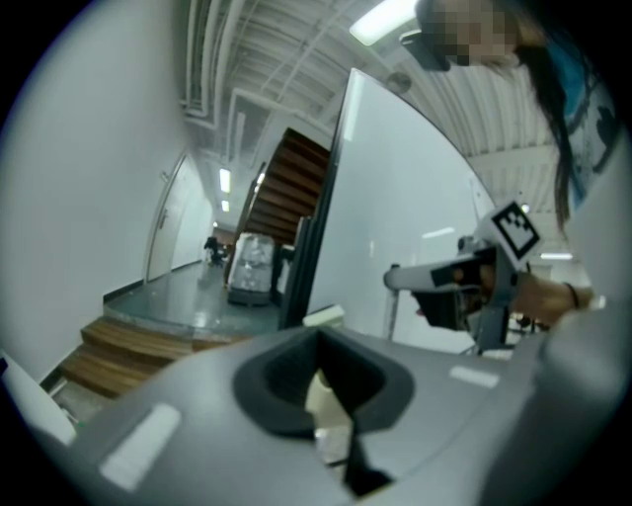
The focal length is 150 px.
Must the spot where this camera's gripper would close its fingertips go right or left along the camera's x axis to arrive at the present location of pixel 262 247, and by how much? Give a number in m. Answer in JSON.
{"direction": "left", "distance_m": 0.901}

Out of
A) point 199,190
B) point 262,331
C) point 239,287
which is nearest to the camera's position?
point 262,331

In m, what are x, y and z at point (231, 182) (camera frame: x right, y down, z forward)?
(-2.122, -1.728, 3.166)

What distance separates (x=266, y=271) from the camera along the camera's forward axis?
2264 millimetres

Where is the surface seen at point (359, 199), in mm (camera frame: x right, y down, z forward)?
(79, -101, 266)

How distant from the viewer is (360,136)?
0.919 feet

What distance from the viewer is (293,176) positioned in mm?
2263

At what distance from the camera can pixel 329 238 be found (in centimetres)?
24.3

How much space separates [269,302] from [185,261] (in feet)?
8.52

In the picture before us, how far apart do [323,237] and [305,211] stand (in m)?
2.77

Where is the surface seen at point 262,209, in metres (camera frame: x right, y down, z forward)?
(-1.046, -0.818, 2.639)

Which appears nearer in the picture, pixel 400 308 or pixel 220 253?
pixel 400 308

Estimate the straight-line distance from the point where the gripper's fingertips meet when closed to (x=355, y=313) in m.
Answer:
0.16

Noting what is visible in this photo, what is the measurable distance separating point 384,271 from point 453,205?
397mm

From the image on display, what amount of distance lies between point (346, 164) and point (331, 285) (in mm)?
228

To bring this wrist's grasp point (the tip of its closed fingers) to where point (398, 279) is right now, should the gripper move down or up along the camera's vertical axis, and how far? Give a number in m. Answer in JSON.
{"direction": "up", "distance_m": 0.022}

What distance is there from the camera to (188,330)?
98.7cm

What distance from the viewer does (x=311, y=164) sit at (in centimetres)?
216.4

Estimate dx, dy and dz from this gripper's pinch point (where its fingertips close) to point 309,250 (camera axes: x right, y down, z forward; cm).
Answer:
(-2.1, -5.6, 11.9)

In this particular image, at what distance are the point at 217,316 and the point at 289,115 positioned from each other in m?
2.43

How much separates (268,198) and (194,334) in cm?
227.9

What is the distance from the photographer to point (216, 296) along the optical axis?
1965 mm

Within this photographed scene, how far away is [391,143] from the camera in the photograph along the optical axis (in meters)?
0.31

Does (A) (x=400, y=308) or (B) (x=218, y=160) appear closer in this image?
(A) (x=400, y=308)

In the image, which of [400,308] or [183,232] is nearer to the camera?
[400,308]

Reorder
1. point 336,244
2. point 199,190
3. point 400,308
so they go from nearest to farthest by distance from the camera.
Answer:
point 336,244, point 400,308, point 199,190

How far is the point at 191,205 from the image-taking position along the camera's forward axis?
2601 mm
